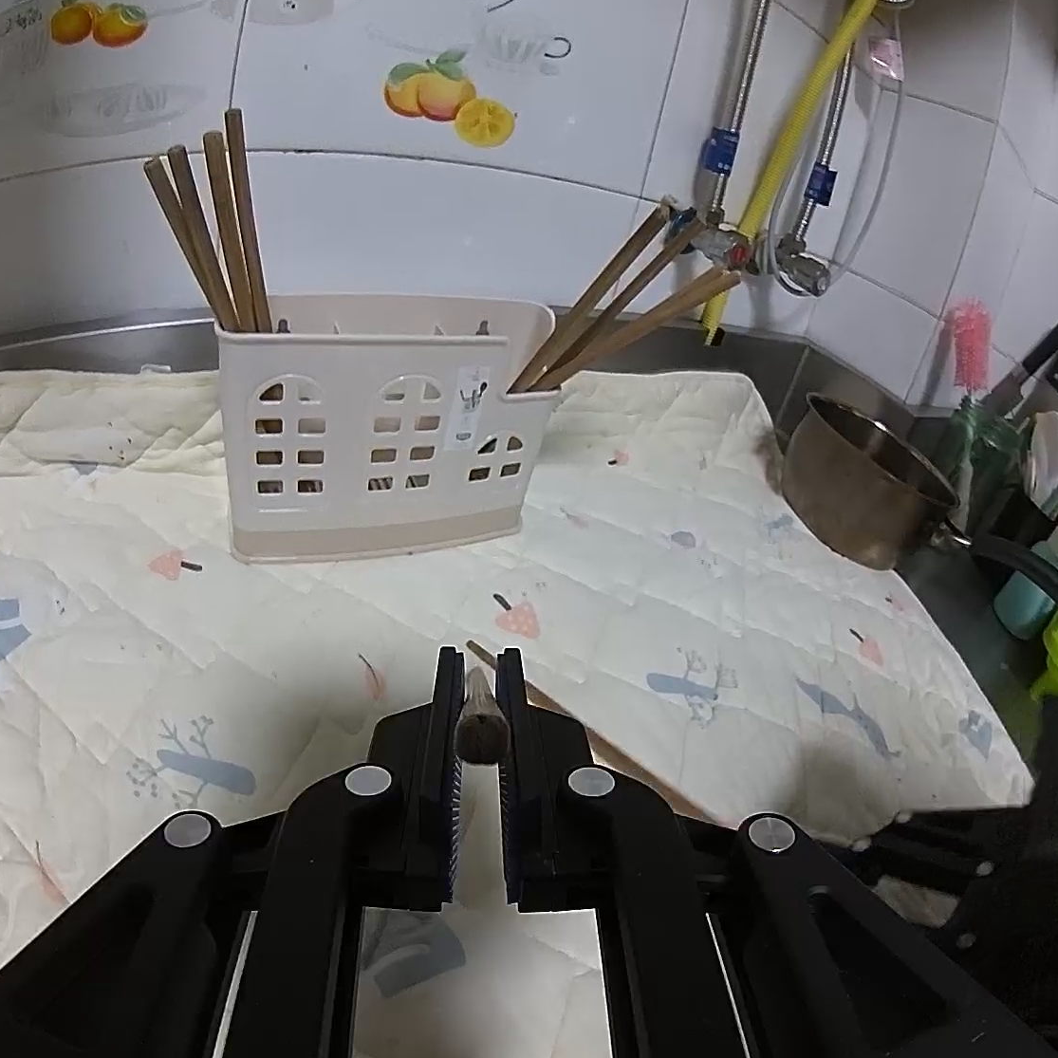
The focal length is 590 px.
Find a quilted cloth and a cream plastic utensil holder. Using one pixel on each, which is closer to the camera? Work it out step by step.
Quilted cloth: at (103, 674), depth ≈ 24.1 cm
Cream plastic utensil holder: at (367, 437), depth ≈ 30.2 cm
Comparison: 24.1 < 30.2
Closer to the camera: quilted cloth
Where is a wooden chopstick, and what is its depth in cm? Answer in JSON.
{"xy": [599, 284], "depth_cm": 25.8}
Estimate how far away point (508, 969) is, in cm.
17.8
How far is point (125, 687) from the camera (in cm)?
24.0
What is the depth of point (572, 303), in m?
0.474
